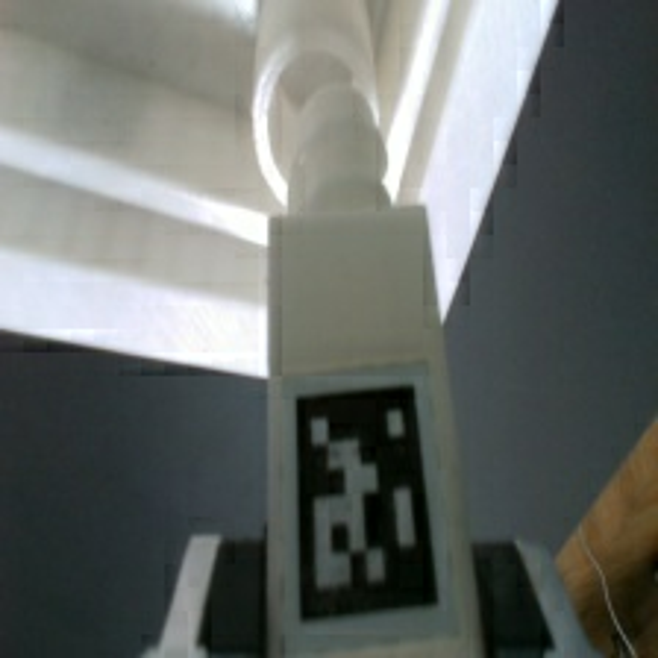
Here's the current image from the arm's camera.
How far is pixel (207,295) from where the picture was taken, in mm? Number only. 140
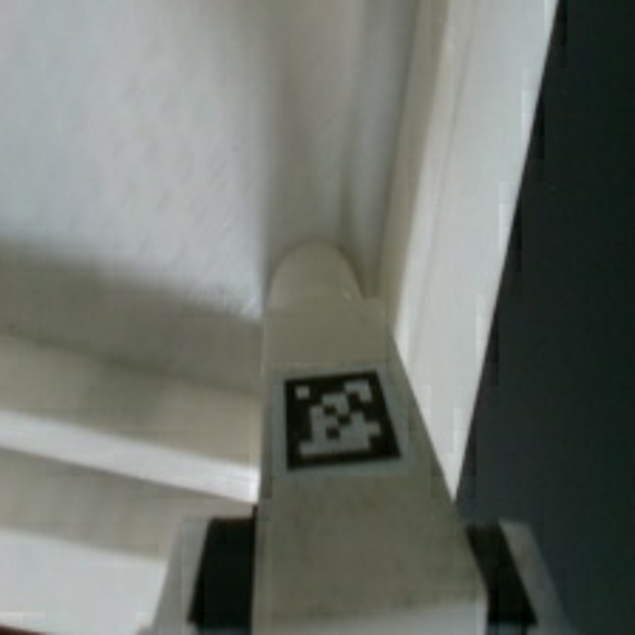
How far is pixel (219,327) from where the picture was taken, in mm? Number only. 149
